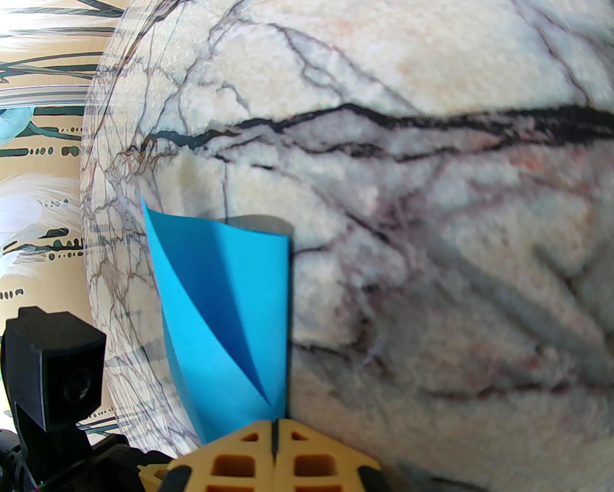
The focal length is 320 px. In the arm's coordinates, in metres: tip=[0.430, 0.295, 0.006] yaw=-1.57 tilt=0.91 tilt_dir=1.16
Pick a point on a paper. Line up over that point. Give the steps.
Paper: pixel (220, 276)
Spot straight below the gripper: (287, 408)
Offset right in the picture ≈ -0.026 m
Offset up in the picture ≈ 0.038 m
Picture right, in the arm's axes = (cos(yaw), sin(yaw)) = (cos(-1.57), sin(-1.57)) = (0.001, -1.000)
Picture up, in the arm's axes = (-sin(yaw), cos(yaw)) = (1.000, 0.001)
Move = offset right × picture right + offset up × picture up = -0.026 × (0.001, -1.000) + 0.038 × (1.000, 0.001) = (0.038, 0.026) m
Target = tip + move = (0.430, 0.295) + (0.038, 0.026) = (0.468, 0.321) m
Length of the move = √(0.038² + 0.026²) = 0.046 m
Lined up before the move (within 0.02 m)? 0.046 ≥ 0.02, so no
